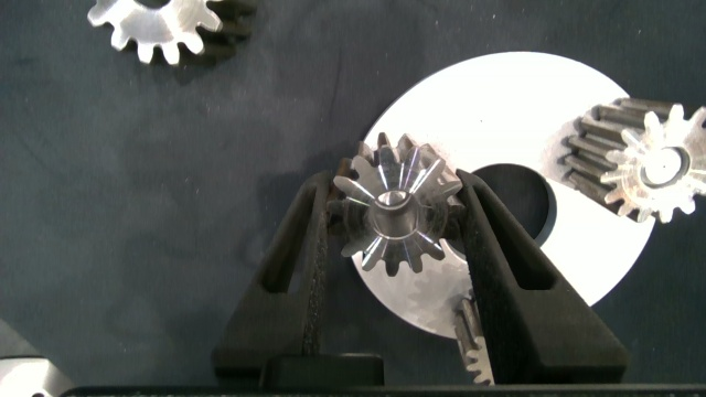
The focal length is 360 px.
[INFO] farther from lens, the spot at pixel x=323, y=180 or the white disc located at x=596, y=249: The white disc located at x=596, y=249.
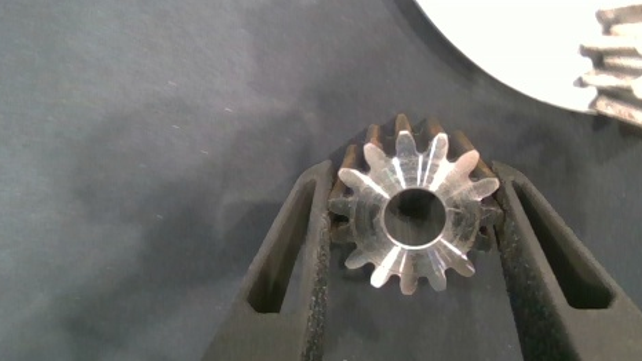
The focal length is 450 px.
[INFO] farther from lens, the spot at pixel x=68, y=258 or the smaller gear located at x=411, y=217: The spot at pixel x=68, y=258.
